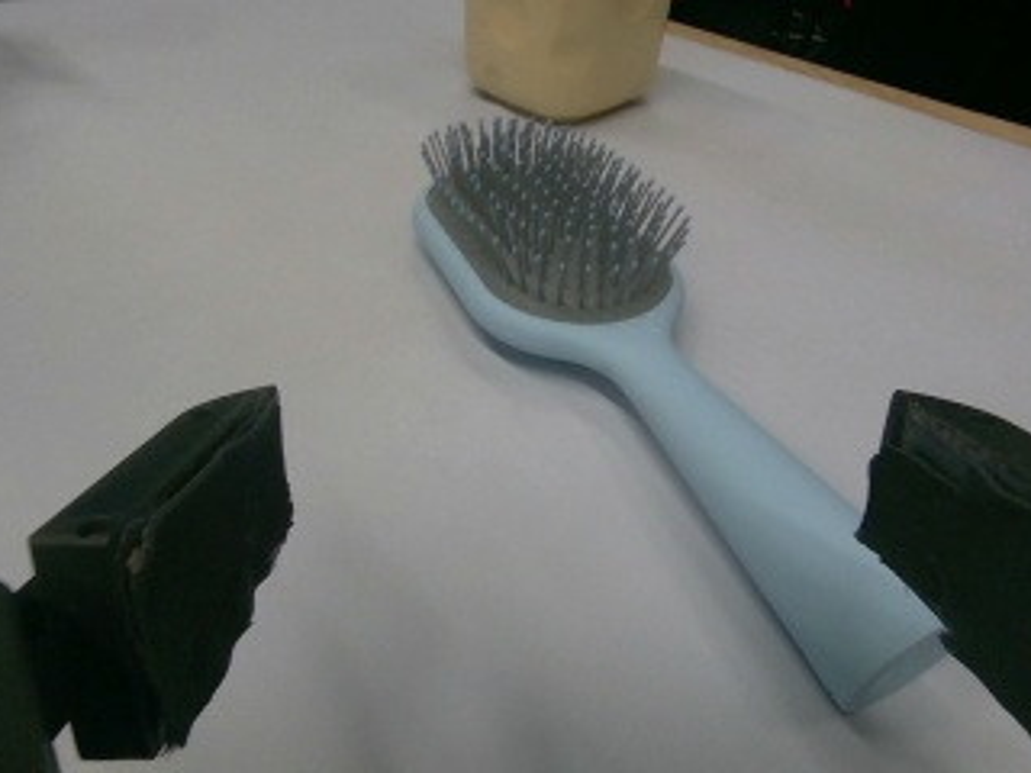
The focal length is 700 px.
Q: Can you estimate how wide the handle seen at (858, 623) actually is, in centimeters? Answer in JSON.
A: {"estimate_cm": 2.3}
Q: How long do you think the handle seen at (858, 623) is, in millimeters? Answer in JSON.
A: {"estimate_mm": 105}
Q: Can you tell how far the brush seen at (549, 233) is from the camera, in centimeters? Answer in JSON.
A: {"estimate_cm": 21.7}
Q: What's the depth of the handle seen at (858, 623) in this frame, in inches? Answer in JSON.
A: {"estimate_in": 5.1}
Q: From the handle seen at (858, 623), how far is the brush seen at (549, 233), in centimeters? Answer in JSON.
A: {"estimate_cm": 13.6}
